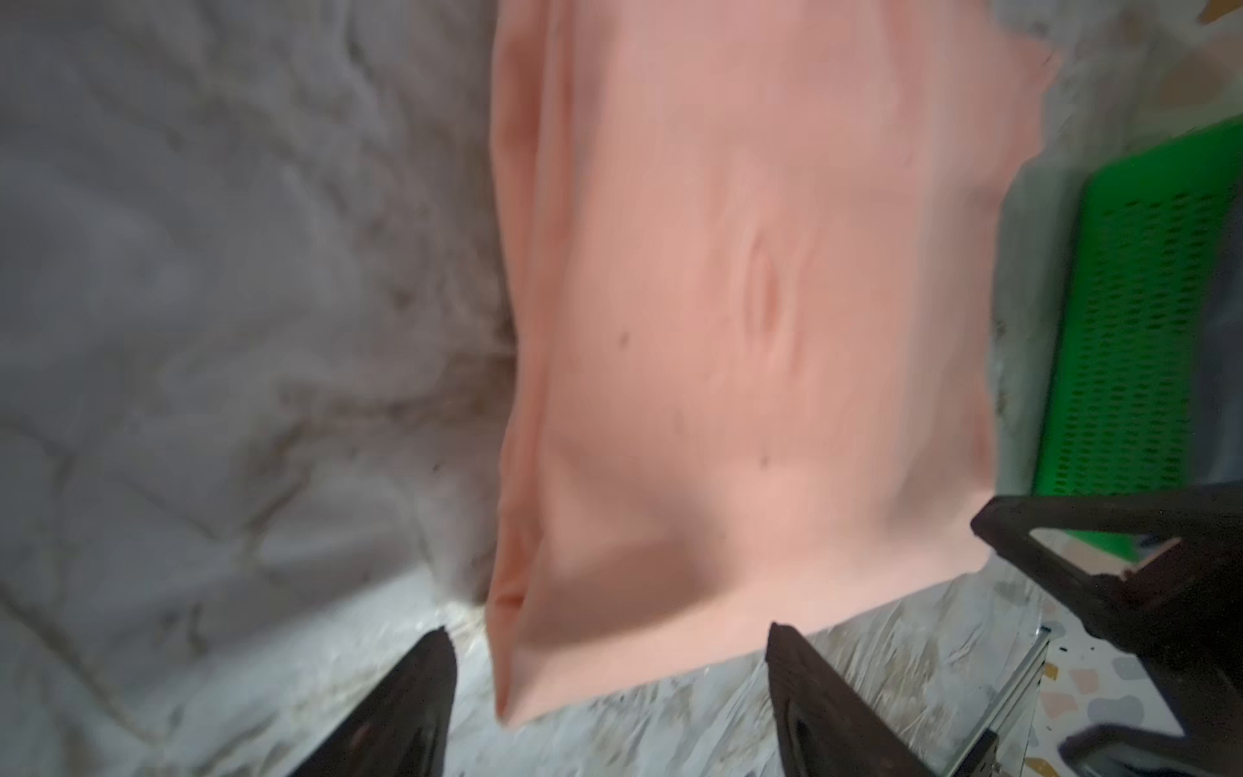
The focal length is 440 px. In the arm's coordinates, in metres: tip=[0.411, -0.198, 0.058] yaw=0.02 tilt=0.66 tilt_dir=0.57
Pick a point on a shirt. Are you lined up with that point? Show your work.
Shirt: pixel (740, 304)
Where the gripper would land if lowered straight down: (608, 657)
Gap right in the picture: about 0.031 m
Gap up in the picture: about 0.070 m
Picture right, in the arm's axes = (cos(yaw), sin(yaw)) = (cos(0.02), sin(0.02)) = (1.000, 0.020)
Picture up, in the arm's axes = (-sin(yaw), cos(yaw)) = (-0.020, 1.000)
Move = gap right * picture right + gap up * picture up = 0.031 * (1.000, 0.020) + 0.070 * (-0.020, 1.000) = (0.030, 0.071) m
Goal = tip + move = (0.411, -0.198) + (0.030, 0.071) = (0.441, -0.127) m
Length of the move = sqrt(0.030^2 + 0.071^2) = 0.077 m
Lined up (within 0.02 m)? 0.077 >= 0.02, so no
